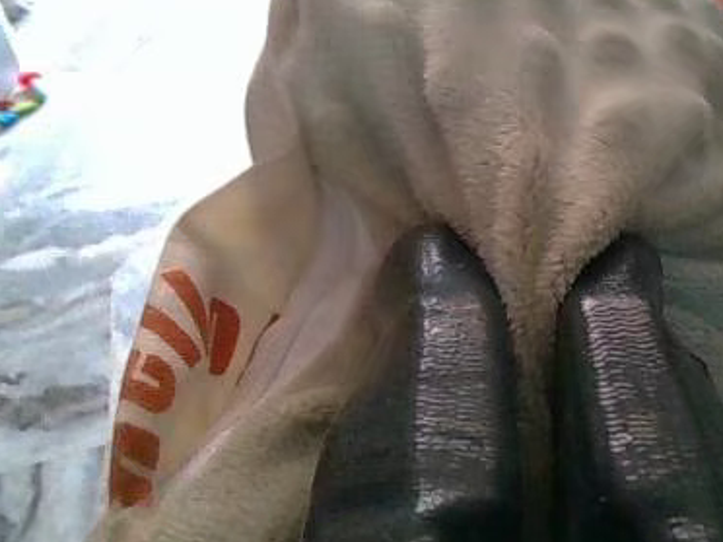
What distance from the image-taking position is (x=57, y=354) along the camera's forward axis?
1.190 metres

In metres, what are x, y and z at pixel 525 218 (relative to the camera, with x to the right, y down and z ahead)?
(0.017, -0.006, 0.082)

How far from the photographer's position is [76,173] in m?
1.516

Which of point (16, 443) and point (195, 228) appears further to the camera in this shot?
point (16, 443)

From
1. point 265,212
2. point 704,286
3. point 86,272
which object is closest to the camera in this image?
point 704,286

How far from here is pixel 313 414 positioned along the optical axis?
8.6 centimetres

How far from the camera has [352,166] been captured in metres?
0.112

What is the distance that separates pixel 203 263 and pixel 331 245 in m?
0.035

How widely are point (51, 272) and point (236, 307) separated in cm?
127.2

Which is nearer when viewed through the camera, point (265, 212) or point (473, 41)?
point (473, 41)

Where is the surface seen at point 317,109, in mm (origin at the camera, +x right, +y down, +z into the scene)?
(-6, -24, 120)

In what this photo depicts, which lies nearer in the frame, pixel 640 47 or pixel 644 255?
pixel 644 255

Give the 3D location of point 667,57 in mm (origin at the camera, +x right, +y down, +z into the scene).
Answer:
(48, -34, 118)

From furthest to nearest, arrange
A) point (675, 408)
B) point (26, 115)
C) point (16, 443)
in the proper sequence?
point (26, 115)
point (16, 443)
point (675, 408)

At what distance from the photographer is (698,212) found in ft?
0.335

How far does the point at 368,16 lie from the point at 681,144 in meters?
0.047

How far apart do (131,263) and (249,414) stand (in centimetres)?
126.9

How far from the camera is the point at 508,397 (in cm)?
6.6

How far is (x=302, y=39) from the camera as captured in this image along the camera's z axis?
0.123m

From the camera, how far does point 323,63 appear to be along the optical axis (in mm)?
118

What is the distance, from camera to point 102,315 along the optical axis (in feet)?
4.052

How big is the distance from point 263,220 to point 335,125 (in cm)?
2.7

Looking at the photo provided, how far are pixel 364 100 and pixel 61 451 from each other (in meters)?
1.057
